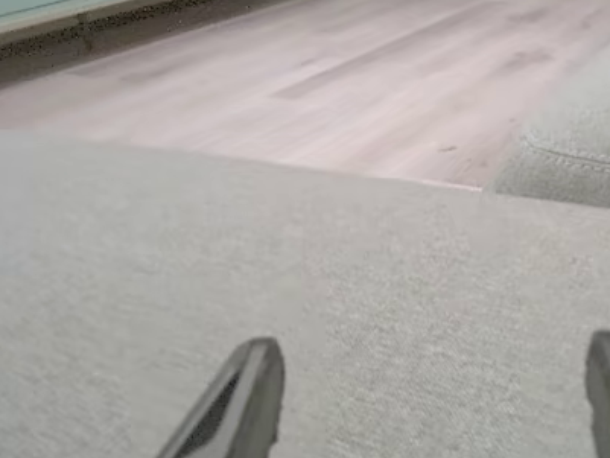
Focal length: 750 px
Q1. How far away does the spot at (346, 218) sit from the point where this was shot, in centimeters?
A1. 28.1 cm

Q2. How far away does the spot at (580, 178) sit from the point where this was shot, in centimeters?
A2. 43.5 cm

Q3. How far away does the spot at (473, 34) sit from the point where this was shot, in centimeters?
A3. 220.9 cm

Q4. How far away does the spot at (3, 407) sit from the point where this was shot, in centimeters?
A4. 19.5 cm

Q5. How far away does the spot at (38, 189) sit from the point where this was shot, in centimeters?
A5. 34.9 cm

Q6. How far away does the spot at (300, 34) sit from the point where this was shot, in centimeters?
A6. 244.4 cm

